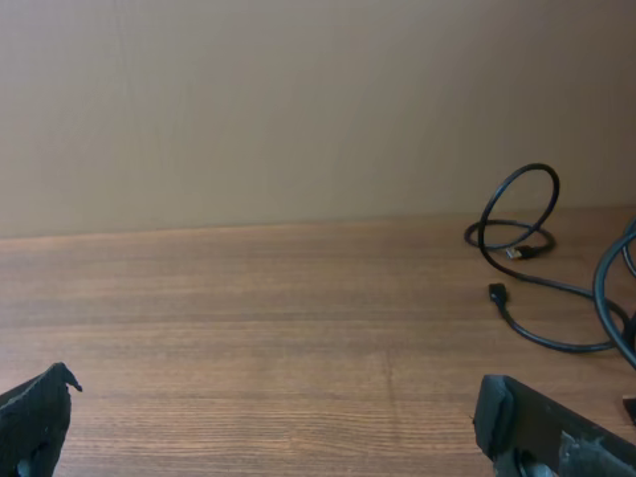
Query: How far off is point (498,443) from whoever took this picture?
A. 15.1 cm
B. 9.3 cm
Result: B.
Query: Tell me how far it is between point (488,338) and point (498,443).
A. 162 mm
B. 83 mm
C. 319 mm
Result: C.
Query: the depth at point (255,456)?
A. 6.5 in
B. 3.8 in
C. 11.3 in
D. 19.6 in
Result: C.
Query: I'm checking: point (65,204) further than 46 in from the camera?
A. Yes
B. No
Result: B.
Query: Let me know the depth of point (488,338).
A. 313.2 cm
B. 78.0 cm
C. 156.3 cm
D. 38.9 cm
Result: D.
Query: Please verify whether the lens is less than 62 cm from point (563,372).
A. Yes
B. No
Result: A.
